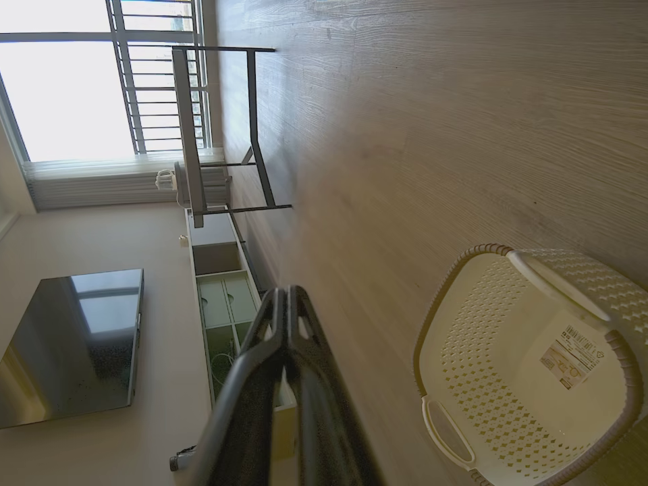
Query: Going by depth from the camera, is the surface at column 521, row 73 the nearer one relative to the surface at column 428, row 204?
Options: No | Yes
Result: Yes
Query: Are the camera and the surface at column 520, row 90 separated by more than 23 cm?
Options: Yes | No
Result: Yes
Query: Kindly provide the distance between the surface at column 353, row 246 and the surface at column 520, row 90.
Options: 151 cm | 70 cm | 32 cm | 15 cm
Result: 70 cm
